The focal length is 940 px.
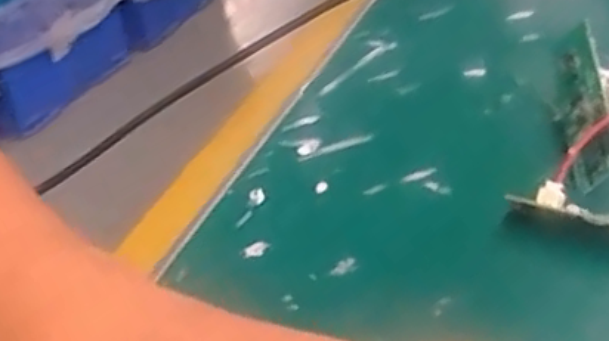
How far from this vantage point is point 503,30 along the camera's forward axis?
0.47 m

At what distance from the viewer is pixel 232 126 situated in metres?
1.87

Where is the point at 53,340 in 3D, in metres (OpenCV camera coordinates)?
(-0.057, 0.039, 0.219)

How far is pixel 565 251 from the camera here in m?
0.32

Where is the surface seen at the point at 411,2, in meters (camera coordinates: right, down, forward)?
(0.059, -0.093, 0.513)

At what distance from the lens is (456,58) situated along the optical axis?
0.45 meters

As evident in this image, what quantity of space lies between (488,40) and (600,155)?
14.1 centimetres

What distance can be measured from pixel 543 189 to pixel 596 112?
4.2 cm

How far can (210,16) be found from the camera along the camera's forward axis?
2419mm

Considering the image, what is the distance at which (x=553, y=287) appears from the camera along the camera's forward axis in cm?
31.9

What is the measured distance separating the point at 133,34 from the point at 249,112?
65.5 centimetres

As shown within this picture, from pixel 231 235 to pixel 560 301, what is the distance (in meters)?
0.12

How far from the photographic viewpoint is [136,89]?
240.3cm

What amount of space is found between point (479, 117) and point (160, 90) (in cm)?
206.3

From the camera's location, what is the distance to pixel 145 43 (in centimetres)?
238.4

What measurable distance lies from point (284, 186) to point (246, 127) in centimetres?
148.4

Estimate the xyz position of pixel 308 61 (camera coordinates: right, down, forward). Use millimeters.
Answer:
(8, -215, 1836)

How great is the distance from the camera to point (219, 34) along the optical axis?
95.13 inches
